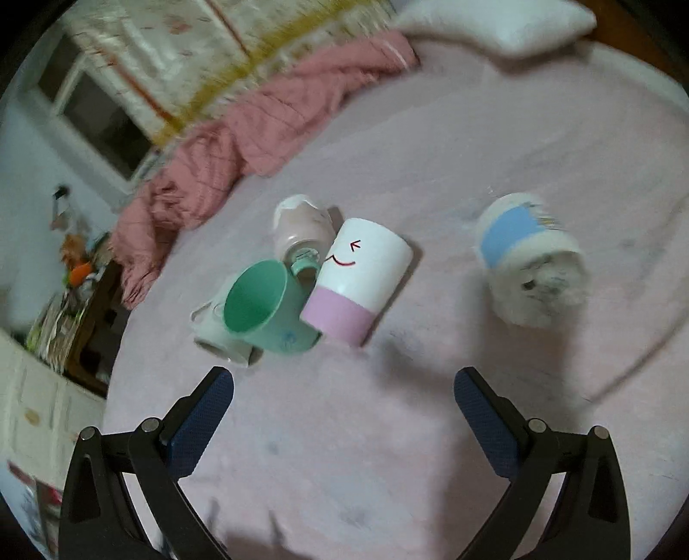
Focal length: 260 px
Input: Which side of the white-and-lilac smiley cup at pixel column 357, row 280, right or left from the camera's view, can a gripper come in from sideways with no risk of bumping the toppled blue-banded white cup at pixel column 532, row 267?
Output: Left
Input: Flicking between left and right images of a stereo camera here, which would appear to jump more: the toppled blue-banded white cup at pixel column 532, row 267 or the white-and-lilac smiley cup at pixel column 357, row 280?
Output: The toppled blue-banded white cup
